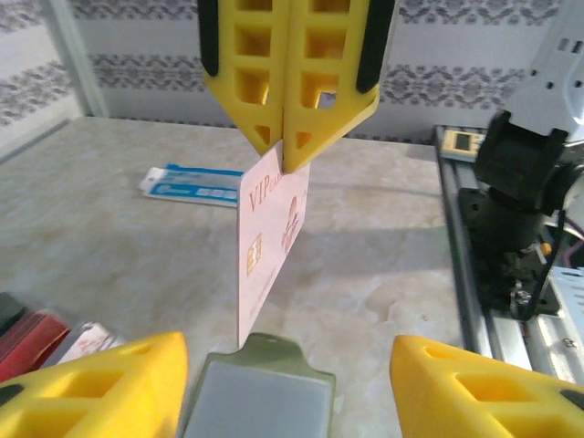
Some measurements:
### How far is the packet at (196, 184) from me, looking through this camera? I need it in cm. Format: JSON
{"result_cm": 52.0}

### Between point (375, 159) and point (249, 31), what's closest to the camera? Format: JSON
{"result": "point (249, 31)"}

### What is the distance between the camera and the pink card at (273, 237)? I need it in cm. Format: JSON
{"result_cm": 11.8}

